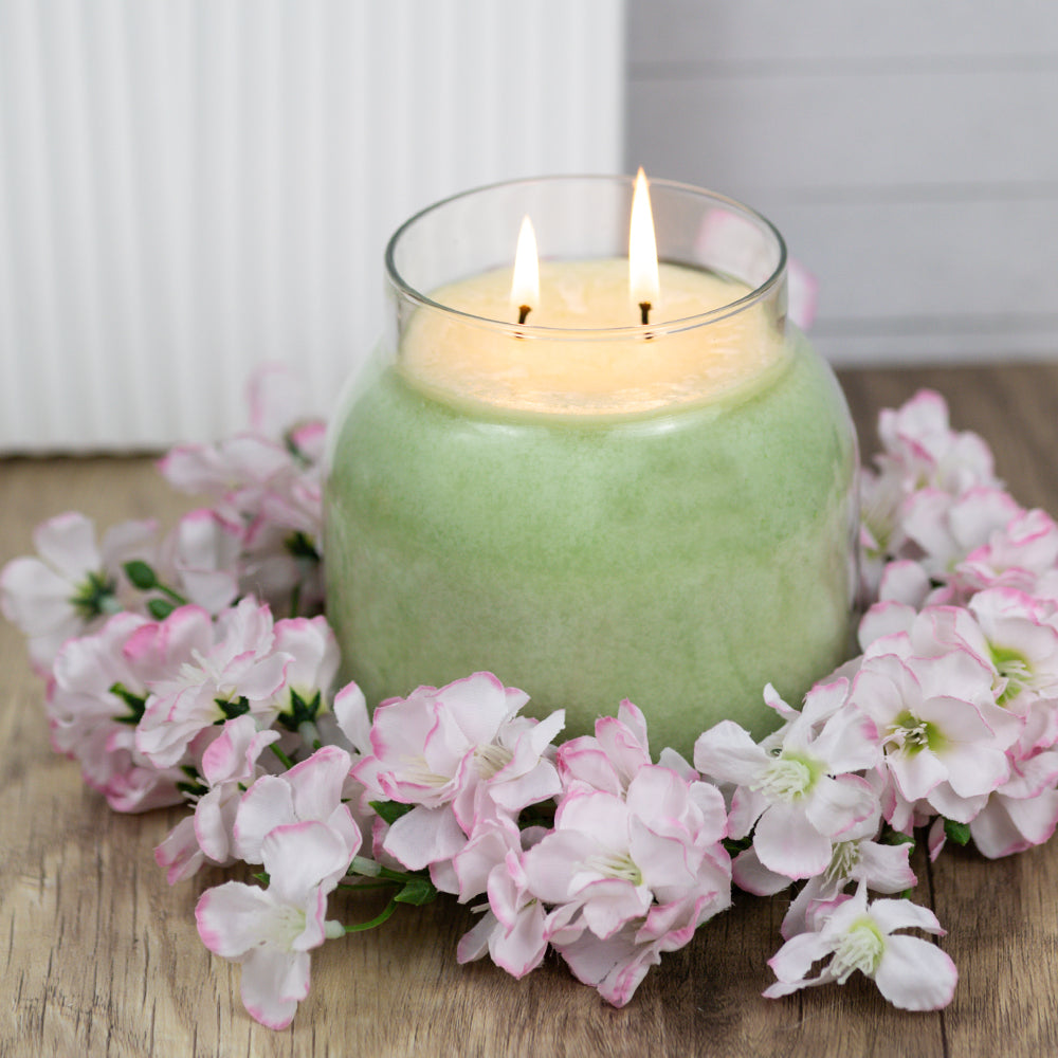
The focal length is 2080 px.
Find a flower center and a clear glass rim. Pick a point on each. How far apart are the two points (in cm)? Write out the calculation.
Flower center: at (1010, 673), depth ≈ 51.4 cm
Clear glass rim: at (595, 332), depth ≈ 47.3 cm
Gap across the image ≈ 13.2 cm
Depth gap = 51.4 - 47.3 = 4.1 cm
Total distance = √(gap across the image² + depth gap²) = √(13.2² + 4.1²) = 13.8 cm
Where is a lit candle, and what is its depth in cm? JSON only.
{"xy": [593, 470], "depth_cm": 48.7}
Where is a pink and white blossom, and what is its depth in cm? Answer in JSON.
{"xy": [457, 762], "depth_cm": 48.3}
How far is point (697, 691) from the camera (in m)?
0.504
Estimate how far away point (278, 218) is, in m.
0.765
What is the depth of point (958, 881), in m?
0.514
